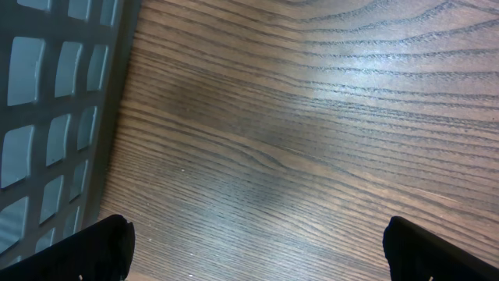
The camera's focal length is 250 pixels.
Input: The grey plastic lattice basket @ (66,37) is the target. How far do I shift sideways and vertically to align? I need it in centimeters. Use a full sentence.
Output: The lateral and vertical move bringing the gripper in line with the grey plastic lattice basket is 7.7 centimetres left and 6.5 centimetres up.
Input: The grey plastic lattice basket: how far in front of the fingers, along the direction the hand points? I need it in centimeters. Use a full sentence.
Output: Counting only the direction the gripper points, the grey plastic lattice basket is ahead of the jaw tips by 4.4 centimetres.
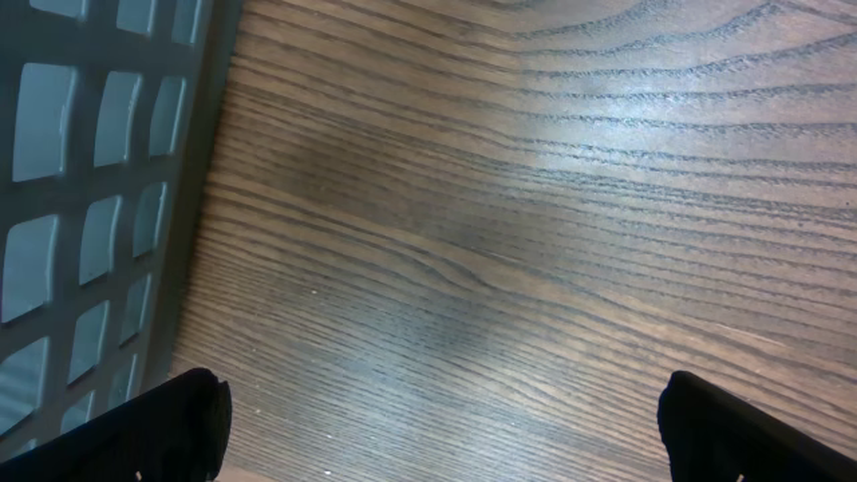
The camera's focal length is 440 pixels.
Input: The grey plastic lattice basket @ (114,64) is the target. How far do I shift sideways and vertically to align? I need it in centimeters. Use a full sentence.
Output: The lateral and vertical move bringing the gripper in line with the grey plastic lattice basket is 7.7 centimetres left and 6.5 centimetres up.
Input: The grey plastic lattice basket: how far in front of the fingers, along the direction the hand points? I need it in centimeters. Use a full sentence.
Output: Counting only the direction the gripper points, the grey plastic lattice basket is ahead of the jaw tips by 4.4 centimetres.
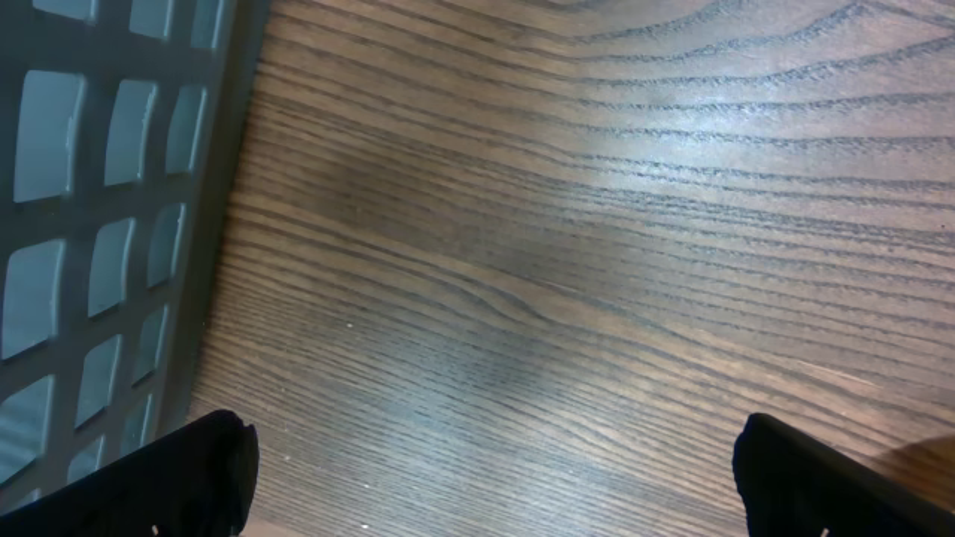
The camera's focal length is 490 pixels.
Input: The grey plastic lattice basket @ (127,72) is the target. How far do I shift sideways and vertically to align? I need it in centimeters. Use a full sentence.
Output: The lateral and vertical move bringing the gripper in line with the grey plastic lattice basket is 7.8 centimetres left and 6.5 centimetres up.
Input: The grey plastic lattice basket: how far in front of the fingers, along the direction the hand points? I need it in centimeters. Use a full sentence.
Output: Counting only the direction the gripper points, the grey plastic lattice basket is ahead of the jaw tips by 4.5 centimetres.
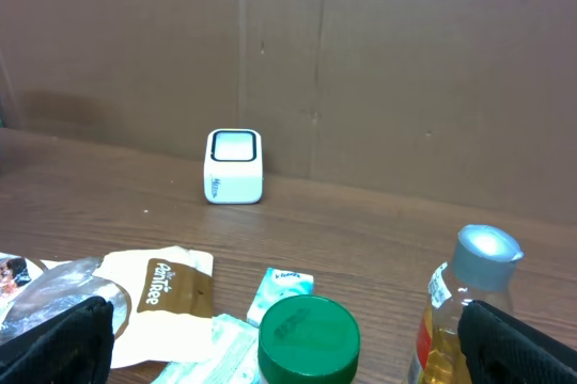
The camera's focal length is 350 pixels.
Input: The jar is the target. How far do I shift sideways and vertically to align? I need it in centimeters. Use a full sentence.
Output: The lateral and vertical move bringing the gripper in line with the jar is 0.9 centimetres right and 10.1 centimetres down.
Input: The tissue packet @ (284,284): how far in front of the fingers, along the direction the hand points? I need it in centimeters. Use a full sentence.
Output: Counting only the direction the gripper points, the tissue packet @ (284,284) is ahead of the jaw tips by 20.2 centimetres.
